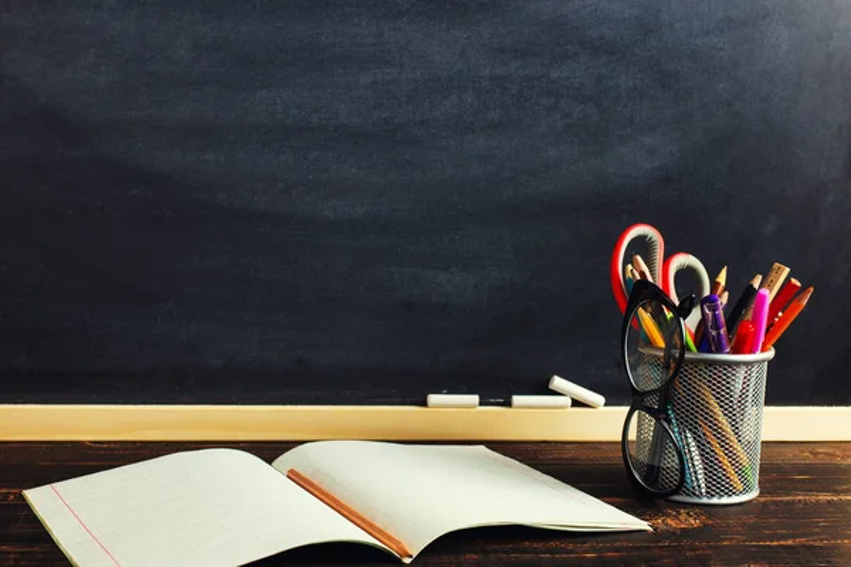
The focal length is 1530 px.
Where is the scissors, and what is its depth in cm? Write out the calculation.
Pixel: (655, 268)
Endpoints: (614, 245), (705, 295)
Size in pixels = √((705 - 614)² + (295 - 245)²) = 104 px
Real size ≈ 6.9 cm
Distance from the camera = focal length × real size / size in pixels = 1530 × 6.9 / 104 = 101.5 cm
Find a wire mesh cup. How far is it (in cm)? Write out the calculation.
Pixel: (709, 424)
Endpoints: (707, 355), (714, 503)
Size in pixels = √((714 - 707)² + (503 - 355)²) = 148 px
Real size ≈ 9.6 cm
Distance from the camera = focal length × real size / size in pixels = 1530 × 9.6 / 148 = 99.2 cm
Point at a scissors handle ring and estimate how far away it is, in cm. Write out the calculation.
Pixel: (650, 260)
Endpoints: (614, 299), (653, 227)
Size in pixels = √((653 - 614)² + (299 - 227)²) = 82 px
Real size ≈ 5.5 cm
Distance from the camera = focal length × real size / size in pixels = 1530 × 5.5 / 82 = 102.6 cm
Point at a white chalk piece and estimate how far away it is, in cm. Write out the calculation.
Pixel: (539, 401)
Endpoints: (511, 401), (569, 401)
Size in pixels = 569 - 511 = 58 px
Real size ≈ 4.4 cm
Distance from the camera = focal length × real size / size in pixels = 1530 × 4.4 / 58 = 116.1 cm
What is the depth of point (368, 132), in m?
1.148
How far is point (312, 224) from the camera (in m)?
1.149
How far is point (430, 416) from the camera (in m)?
1.158
